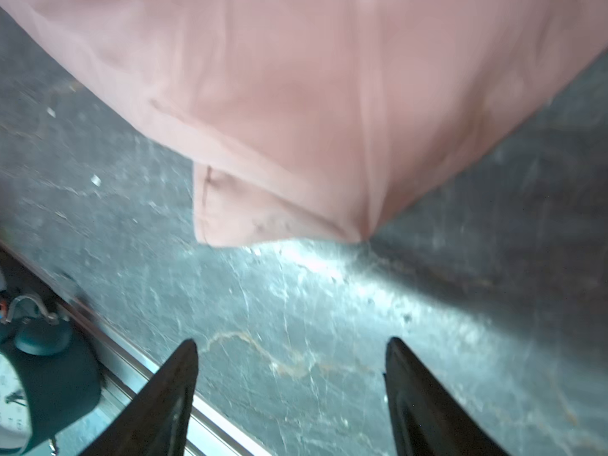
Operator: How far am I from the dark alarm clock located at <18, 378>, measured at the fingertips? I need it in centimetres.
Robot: 25 cm.
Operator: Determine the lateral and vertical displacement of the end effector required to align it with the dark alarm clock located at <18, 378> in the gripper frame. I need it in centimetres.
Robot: Left: 20 cm; down: 12 cm.
